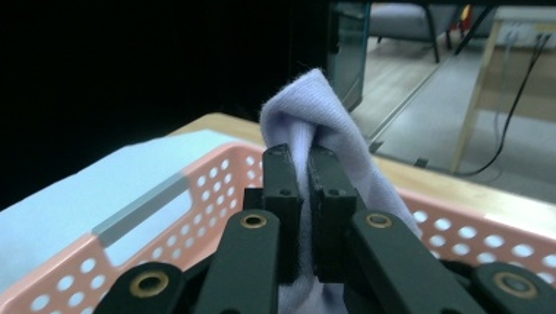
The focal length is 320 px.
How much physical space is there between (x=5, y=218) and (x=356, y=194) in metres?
0.421

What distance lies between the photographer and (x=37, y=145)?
3.102 ft

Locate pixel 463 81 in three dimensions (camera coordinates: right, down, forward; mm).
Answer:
(1379, -567, 2384)

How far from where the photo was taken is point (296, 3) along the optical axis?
3.833 ft

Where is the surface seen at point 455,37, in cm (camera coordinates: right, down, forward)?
(179.2, -121.0, 322.3)

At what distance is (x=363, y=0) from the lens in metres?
1.000

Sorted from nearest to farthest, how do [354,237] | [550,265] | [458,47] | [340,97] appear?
[354,237] < [550,265] < [340,97] < [458,47]

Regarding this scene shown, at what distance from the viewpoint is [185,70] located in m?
1.357

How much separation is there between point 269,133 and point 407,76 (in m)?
2.724

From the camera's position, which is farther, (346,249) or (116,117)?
(116,117)

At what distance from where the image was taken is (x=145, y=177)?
15.87 inches

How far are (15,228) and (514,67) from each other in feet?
4.708

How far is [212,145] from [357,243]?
0.410 meters

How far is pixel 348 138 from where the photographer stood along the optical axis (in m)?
0.111

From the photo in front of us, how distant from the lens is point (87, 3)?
952 millimetres

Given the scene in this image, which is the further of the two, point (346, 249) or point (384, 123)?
point (384, 123)

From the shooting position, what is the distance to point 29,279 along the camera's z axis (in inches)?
6.99

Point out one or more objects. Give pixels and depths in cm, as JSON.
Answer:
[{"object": "basket", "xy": [72, 272], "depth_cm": 19.3}]
